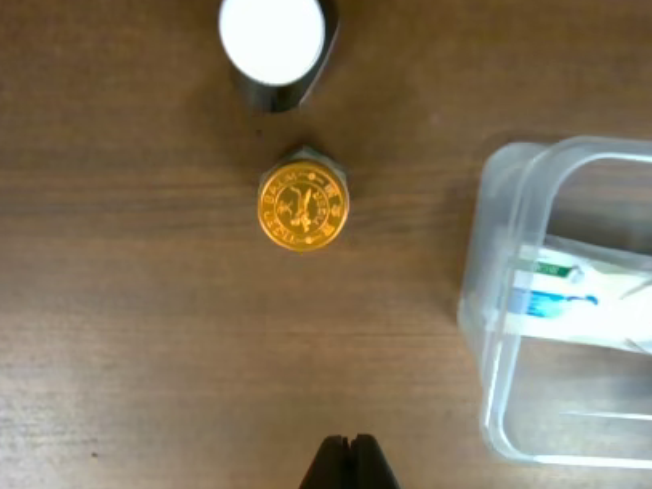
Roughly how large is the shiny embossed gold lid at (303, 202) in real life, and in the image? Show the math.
Physical size ≈ 3.9 cm
Edges: (303, 159), (303, 250)
Size in pixels = 250 - 159 = 91 px
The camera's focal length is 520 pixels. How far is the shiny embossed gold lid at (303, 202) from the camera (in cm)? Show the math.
Depth = focal length · physical size / size in pixels = 520 · 3.9 / 91 = 22.3 cm
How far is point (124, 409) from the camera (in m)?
0.311
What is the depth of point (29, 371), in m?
0.300
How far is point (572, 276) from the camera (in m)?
0.257
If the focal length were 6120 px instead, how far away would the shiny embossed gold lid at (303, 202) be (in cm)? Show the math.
Depth = focal length · physical size / size in pixels = 6120 · 3.9 / 91 = 262.3 cm
